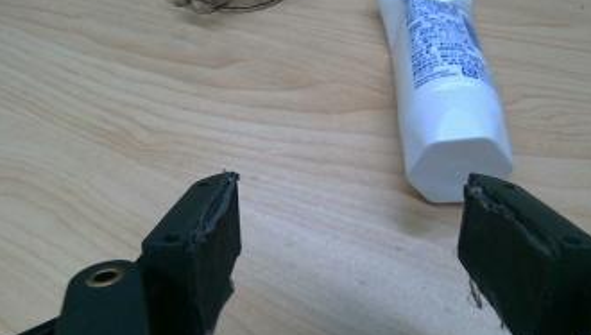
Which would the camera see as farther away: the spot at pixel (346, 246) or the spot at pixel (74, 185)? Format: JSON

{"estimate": "spot at pixel (74, 185)"}

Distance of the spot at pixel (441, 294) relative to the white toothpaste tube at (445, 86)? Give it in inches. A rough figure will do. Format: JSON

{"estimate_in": 3}

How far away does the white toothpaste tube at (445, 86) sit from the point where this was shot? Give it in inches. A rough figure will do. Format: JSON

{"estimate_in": 5}

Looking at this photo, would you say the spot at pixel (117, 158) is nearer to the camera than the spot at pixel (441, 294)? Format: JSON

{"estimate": false}

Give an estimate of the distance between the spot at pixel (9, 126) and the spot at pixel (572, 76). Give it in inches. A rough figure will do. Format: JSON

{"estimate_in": 12}

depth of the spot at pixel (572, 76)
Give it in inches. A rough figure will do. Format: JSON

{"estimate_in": 8}

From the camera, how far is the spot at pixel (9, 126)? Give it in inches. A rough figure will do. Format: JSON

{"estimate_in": 8}

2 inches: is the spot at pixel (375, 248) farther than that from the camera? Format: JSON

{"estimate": true}

